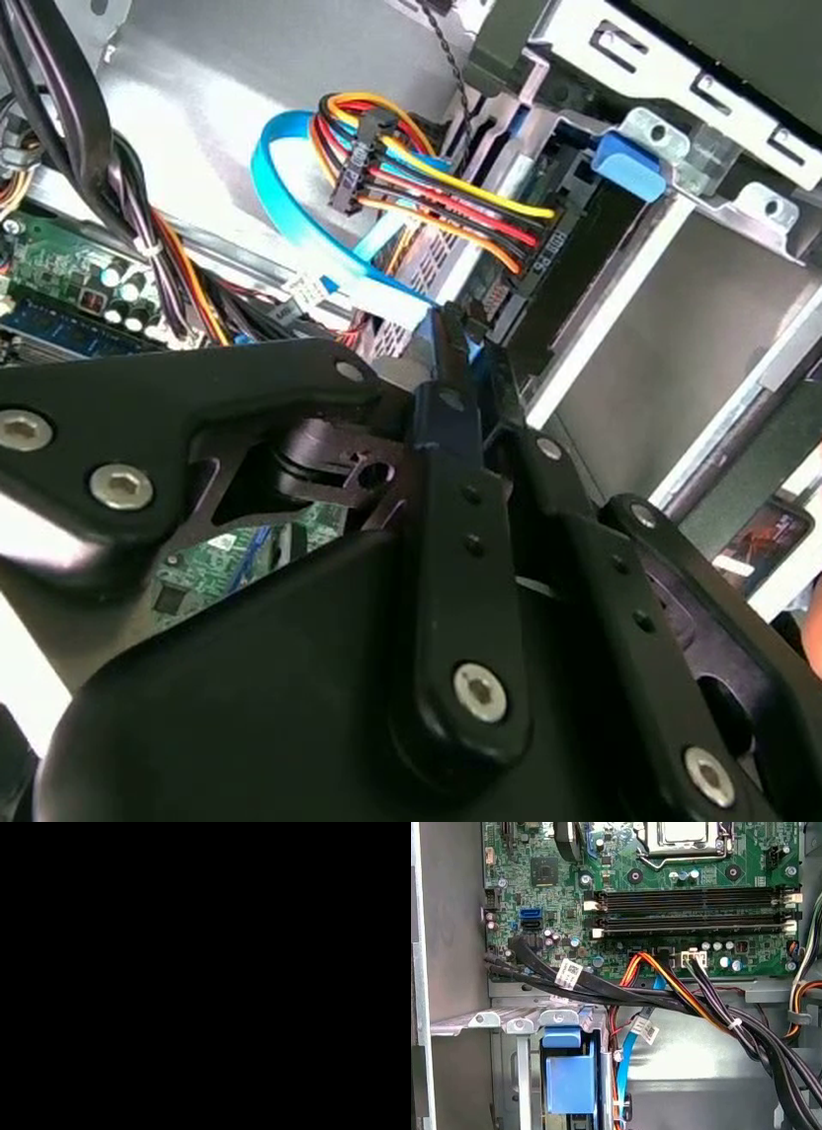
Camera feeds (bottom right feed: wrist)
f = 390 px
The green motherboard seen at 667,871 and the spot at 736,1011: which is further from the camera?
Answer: I think the green motherboard seen at 667,871.
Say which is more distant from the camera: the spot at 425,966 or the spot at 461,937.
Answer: the spot at 461,937
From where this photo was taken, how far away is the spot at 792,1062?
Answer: The camera is 244 millimetres from the spot at 792,1062.
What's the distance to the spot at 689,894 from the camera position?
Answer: It's about 308 millimetres away.
